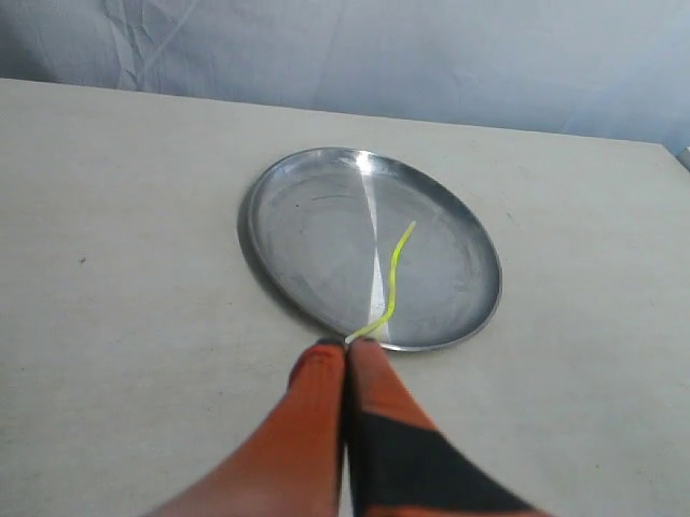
Between the spot at pixel (47, 243) and the stick @ (392, 274), how much farther out is the latter (metres)?
0.087 m
what is distance of the spot at pixel (257, 33) to the camera
Report lengths in metres.
0.684 m
I need to know which of the spot at pixel (245, 331) and the spot at pixel (440, 93) is farther from the camera.
the spot at pixel (440, 93)
Distance of the spot at pixel (258, 368) from the lens (metres)?
0.391 m
Depth reading at the spot at pixel (190, 298) (metres)?
0.413 m
What's the distance from my viewpoint to the spot at pixel (109, 220) (metres)?
0.440 m
If I drew a straight line from the stick @ (392, 274) to the spot at pixel (47, 243), how long would it be (metres)?
0.286 m
